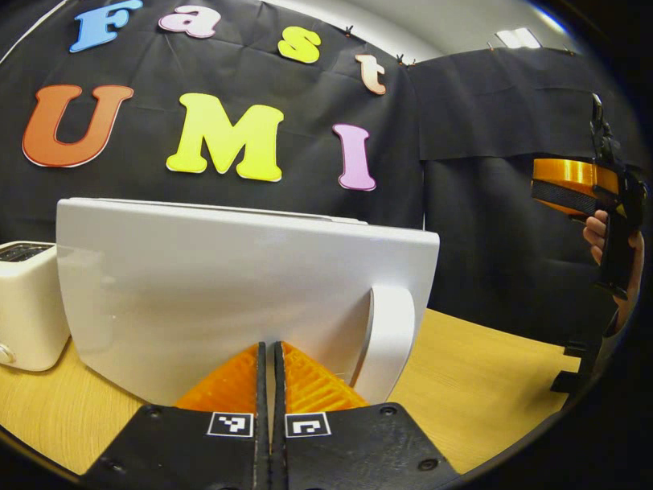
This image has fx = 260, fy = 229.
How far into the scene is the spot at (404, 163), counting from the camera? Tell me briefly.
The camera is 39.8 in from the spot at (404, 163).
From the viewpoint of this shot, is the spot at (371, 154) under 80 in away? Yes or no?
yes
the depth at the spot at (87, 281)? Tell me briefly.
5.4 in from the camera.
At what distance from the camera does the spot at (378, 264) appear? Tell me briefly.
5.9 in, roughly.
